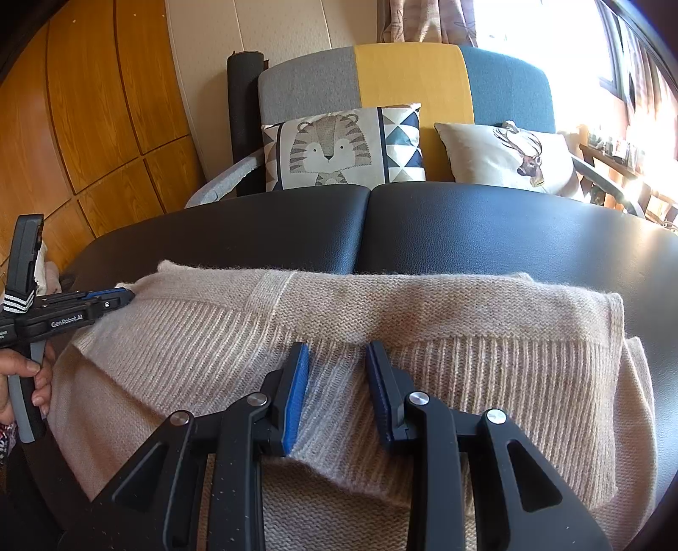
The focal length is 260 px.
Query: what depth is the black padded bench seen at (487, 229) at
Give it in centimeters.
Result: 24.1 centimeters
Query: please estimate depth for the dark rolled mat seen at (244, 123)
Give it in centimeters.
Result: 84.9 centimeters
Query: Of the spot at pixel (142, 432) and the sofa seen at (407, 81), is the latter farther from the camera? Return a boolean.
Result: true
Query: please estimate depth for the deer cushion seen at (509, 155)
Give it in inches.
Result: 21.6 inches
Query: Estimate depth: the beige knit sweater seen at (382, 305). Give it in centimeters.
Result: 12.9 centimeters
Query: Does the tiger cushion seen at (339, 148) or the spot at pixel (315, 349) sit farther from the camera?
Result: the tiger cushion seen at (339, 148)
